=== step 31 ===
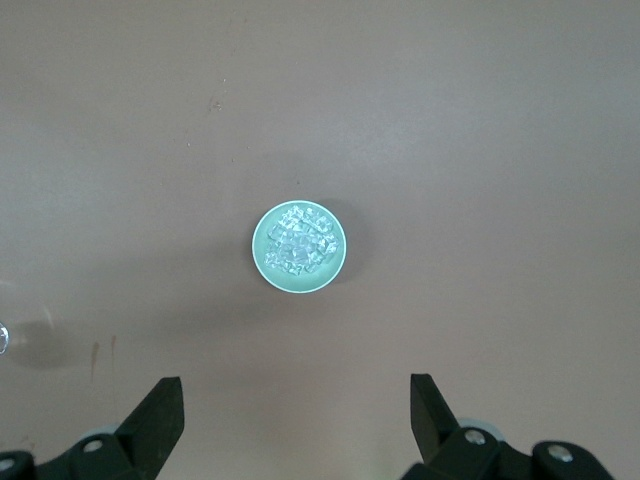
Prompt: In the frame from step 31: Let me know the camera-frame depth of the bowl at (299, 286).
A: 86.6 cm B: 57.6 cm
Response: B

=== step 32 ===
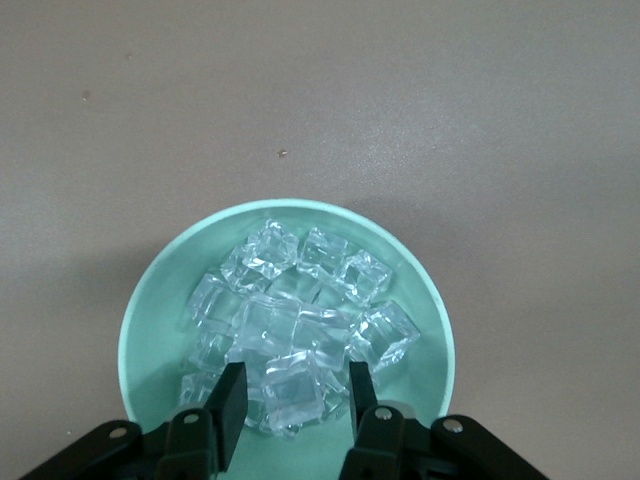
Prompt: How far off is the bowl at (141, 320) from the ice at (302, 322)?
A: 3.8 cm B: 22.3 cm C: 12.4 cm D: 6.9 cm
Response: D

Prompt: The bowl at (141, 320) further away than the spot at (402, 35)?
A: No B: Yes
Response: A

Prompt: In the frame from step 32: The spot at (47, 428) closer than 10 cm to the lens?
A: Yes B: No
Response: B

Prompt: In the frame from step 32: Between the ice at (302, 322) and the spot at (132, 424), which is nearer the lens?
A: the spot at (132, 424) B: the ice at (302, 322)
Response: A

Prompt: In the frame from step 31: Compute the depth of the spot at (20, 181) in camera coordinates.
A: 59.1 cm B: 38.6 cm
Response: A

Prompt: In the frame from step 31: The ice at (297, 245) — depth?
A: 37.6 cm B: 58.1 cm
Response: B

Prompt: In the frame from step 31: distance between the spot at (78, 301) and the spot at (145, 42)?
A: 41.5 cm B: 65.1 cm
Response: A

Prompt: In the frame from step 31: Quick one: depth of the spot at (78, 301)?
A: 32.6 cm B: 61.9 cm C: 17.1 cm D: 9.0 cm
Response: B

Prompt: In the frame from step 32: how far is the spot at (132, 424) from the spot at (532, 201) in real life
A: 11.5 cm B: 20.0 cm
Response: B

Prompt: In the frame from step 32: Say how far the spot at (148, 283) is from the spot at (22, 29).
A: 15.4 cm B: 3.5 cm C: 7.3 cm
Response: A

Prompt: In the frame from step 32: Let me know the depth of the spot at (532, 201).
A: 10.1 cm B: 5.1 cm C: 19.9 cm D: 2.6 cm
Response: C

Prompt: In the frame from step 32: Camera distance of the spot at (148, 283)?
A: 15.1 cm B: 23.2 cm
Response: A

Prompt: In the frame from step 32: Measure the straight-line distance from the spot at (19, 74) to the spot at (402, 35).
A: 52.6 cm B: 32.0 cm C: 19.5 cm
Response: C

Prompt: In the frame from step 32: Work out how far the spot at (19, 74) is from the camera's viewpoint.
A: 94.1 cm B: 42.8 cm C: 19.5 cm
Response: C

